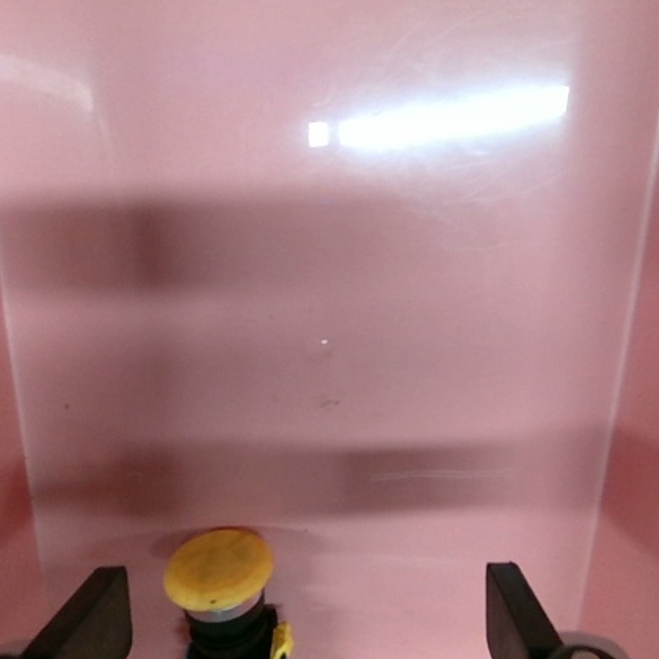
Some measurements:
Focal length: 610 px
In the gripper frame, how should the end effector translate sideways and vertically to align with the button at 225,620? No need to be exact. 3 centimetres left, 4 centimetres down
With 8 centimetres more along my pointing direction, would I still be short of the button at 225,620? no
